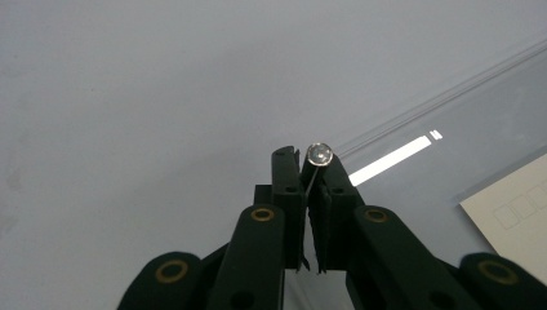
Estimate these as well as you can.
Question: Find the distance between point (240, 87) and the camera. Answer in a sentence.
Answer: From the lens, point (240, 87) is about 21.0 centimeters away.

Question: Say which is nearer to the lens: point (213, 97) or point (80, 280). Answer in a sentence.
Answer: From the camera's viewpoint, the closer of point (213, 97) and point (80, 280) is point (80, 280).

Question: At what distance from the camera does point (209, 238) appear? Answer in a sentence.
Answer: From the lens, point (209, 238) is about 17.3 centimeters away.

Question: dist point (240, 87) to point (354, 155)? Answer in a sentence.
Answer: The distance separating point (240, 87) and point (354, 155) is roughly 9.7 centimeters.

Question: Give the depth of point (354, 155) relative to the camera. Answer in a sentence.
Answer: Point (354, 155) appears at a camera distance of 19.3 centimeters.

